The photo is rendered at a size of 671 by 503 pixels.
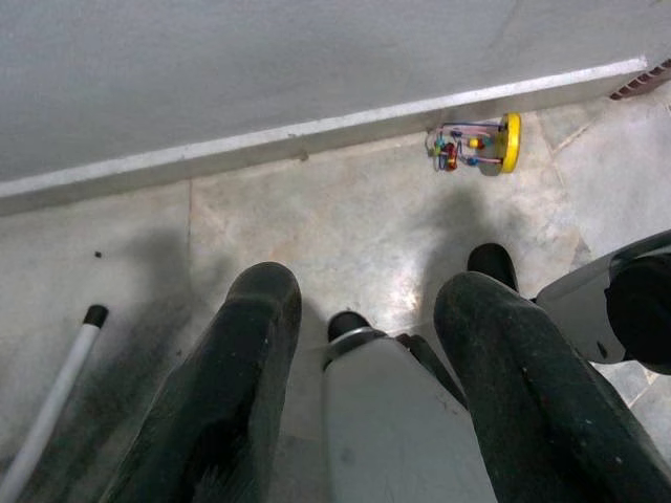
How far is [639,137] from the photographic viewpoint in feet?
2.26

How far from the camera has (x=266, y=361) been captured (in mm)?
65

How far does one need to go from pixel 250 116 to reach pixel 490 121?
37.8 cm

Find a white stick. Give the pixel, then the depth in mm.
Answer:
(53,398), 595 mm

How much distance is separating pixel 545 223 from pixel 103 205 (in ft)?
2.24

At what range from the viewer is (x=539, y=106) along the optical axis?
663 mm

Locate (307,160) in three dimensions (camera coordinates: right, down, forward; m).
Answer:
(-0.048, -0.139, 0.652)

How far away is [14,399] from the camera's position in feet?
2.02

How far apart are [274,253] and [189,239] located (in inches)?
5.06

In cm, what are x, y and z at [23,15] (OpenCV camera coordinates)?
(-20.9, -15.7, 28.0)

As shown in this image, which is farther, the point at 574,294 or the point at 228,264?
the point at 228,264

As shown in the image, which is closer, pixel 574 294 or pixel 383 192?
pixel 574 294

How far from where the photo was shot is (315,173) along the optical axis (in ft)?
2.12

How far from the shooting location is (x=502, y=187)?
0.67 metres

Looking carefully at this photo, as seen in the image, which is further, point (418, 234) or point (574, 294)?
point (418, 234)

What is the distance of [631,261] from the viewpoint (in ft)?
1.04

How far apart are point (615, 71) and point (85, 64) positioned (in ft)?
2.17

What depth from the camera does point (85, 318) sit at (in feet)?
2.02
